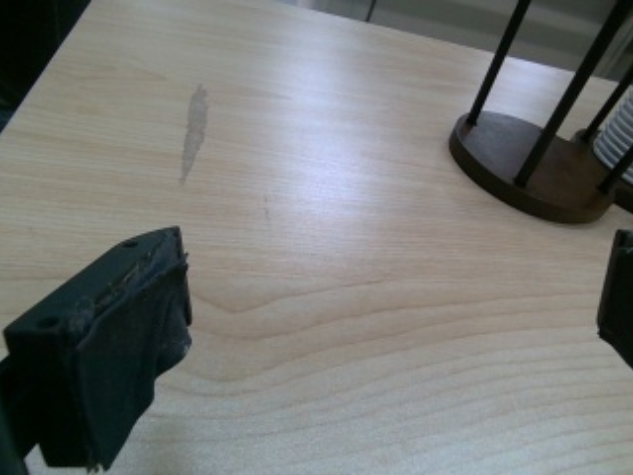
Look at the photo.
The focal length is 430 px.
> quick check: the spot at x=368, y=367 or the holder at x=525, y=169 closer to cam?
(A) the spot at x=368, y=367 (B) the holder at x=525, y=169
(A) the spot at x=368, y=367
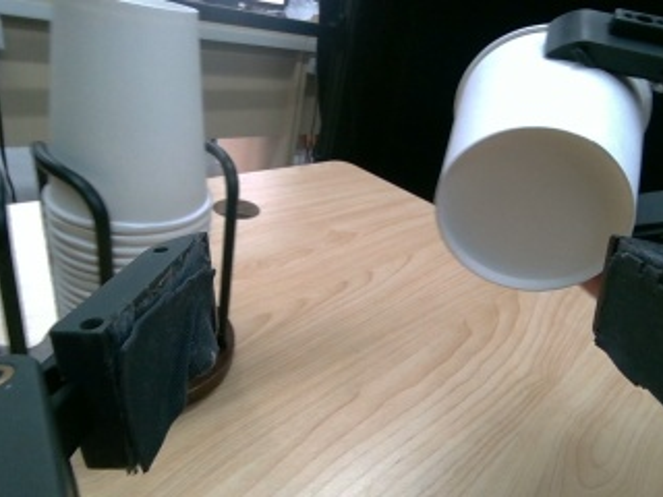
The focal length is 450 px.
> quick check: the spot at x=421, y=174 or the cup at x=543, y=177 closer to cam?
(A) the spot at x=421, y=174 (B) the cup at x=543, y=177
(B) the cup at x=543, y=177
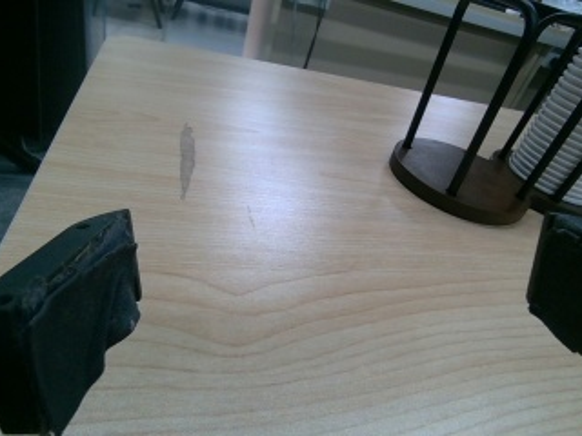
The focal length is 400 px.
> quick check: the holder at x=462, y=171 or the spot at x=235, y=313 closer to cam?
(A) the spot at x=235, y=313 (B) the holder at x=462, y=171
(A) the spot at x=235, y=313
